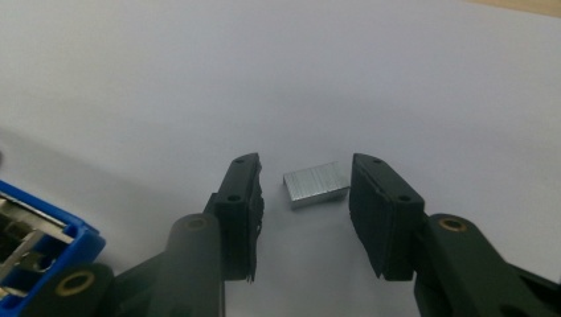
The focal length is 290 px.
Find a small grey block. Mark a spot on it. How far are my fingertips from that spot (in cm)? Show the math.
Where the fingertips would meet: pixel (302, 174), depth ≈ 11.2 cm
Small grey block: pixel (316, 184), depth ≈ 11.4 cm
Forward = object depth - fingertip depth = 11.4 - 11.2 = 0.2 cm
Right of the fingertips ≈ 0.6 cm
Down from the fingertips ≈ 0.4 cm
Total distance = √(forward² + right² + down²) = √(0.2² + 0.6² + 0.4²) = 0.7 cm
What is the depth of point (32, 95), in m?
0.147
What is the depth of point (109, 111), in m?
0.142
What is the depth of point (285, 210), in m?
0.115
